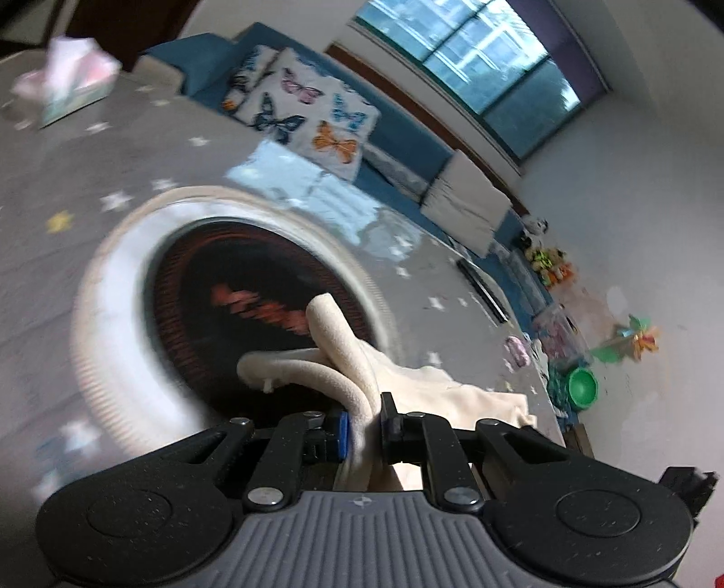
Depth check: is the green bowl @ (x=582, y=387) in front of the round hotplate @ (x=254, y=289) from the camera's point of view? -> no
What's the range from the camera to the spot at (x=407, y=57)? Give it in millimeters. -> approx. 1912mm
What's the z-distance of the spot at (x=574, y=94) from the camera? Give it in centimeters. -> approx. 214.3cm
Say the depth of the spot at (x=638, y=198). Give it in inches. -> approx. 67.2in
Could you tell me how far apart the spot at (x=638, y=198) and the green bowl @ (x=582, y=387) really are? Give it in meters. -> approx. 1.453m
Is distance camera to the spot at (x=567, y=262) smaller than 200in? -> yes
